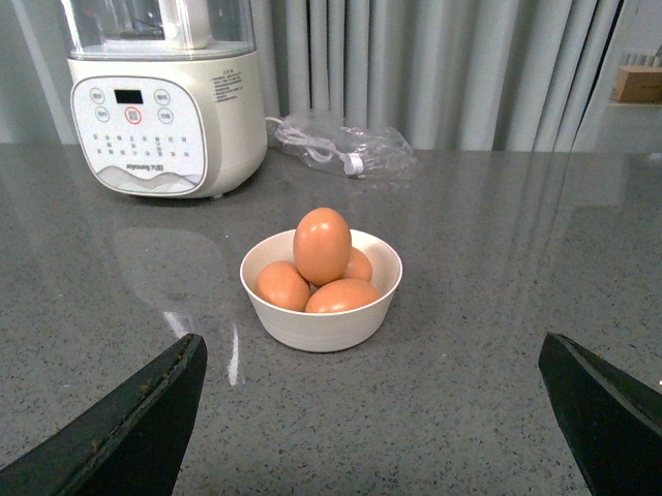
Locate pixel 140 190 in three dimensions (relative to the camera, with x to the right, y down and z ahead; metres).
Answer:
(-0.228, -0.074, 0.487)

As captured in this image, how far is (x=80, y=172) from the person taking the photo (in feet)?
2.059

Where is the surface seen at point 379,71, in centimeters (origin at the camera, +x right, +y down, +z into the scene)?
(7.6, -29.3, 66.2)

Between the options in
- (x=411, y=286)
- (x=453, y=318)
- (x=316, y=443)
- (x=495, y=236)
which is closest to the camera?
(x=316, y=443)

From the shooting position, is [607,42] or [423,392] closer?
[423,392]

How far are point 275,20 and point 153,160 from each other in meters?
0.331

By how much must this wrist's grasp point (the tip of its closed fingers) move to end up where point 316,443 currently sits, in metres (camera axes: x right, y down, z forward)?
(-0.017, 0.086, 0.132)

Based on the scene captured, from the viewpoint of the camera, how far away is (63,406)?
254mm

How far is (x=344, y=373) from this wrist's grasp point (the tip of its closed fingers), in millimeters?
186

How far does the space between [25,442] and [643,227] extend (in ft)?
1.946

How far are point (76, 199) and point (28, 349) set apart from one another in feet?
0.984

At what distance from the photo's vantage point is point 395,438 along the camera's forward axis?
0.235 m

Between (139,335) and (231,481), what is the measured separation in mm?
146

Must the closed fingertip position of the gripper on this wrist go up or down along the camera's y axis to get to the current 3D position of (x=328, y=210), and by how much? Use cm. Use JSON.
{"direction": "up", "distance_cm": 5.3}

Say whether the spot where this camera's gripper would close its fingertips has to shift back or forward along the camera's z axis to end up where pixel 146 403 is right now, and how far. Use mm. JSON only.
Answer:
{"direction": "back", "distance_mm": 27}

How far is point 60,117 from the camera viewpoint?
731 mm

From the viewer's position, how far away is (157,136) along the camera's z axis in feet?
1.480

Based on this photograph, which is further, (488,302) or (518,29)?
(518,29)

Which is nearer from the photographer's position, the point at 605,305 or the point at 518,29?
the point at 605,305

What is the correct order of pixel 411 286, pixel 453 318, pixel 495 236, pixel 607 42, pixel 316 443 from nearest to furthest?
1. pixel 316 443
2. pixel 453 318
3. pixel 411 286
4. pixel 495 236
5. pixel 607 42

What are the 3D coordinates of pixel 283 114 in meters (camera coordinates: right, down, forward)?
(-0.085, -0.246, 0.728)

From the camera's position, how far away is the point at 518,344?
30.0 cm

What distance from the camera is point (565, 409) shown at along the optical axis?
91 mm

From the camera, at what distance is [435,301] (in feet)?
1.135

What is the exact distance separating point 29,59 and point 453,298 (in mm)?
800

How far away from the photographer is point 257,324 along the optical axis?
32.1 centimetres

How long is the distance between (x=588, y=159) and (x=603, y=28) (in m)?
0.194
